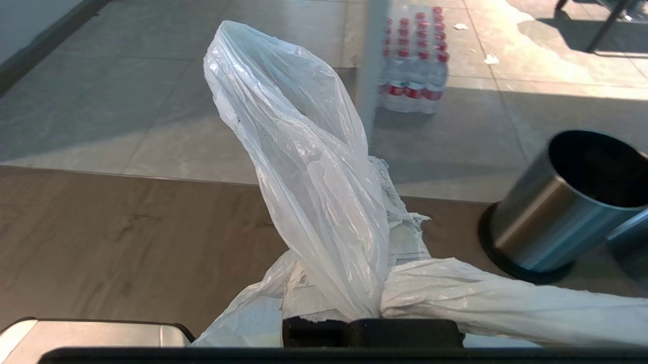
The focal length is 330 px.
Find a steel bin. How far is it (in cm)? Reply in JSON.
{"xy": [562, 202], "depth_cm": 63.8}
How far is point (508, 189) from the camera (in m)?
0.951
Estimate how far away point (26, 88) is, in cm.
120.6
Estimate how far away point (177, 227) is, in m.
0.850
